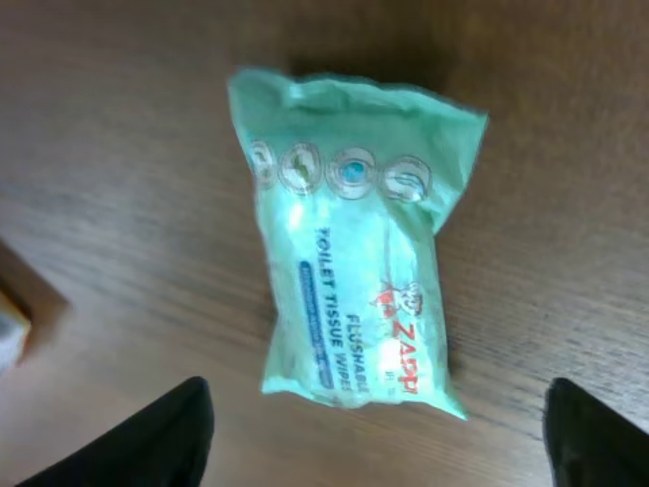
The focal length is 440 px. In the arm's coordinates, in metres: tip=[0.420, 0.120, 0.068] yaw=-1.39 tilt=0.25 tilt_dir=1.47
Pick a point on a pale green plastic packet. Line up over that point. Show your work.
Pale green plastic packet: at (363, 149)
Going straight down, the gripper lands at: (401, 321)
Error right in the image ~ -0.010 m
Error up in the image ~ 0.049 m
Image right, in the arm's axes = (cos(yaw), sin(yaw)) = (cos(-1.39), sin(-1.39)) = (0.180, -0.984)
Image up, in the arm's axes = (-sin(yaw), cos(yaw)) = (0.984, 0.180)
Move = error right * image right + error up * image up = -0.010 * (0.180, -0.984) + 0.049 * (0.984, 0.180) = (0.046, 0.019) m
Goal = tip + move = (0.420, 0.120) + (0.046, 0.019) = (0.466, 0.139) m
Distance to move = sqrt(0.046**2 + 0.019**2) = 0.050 m
Lined up before moving (within 0.02 m)? 0.050 >= 0.02, so no
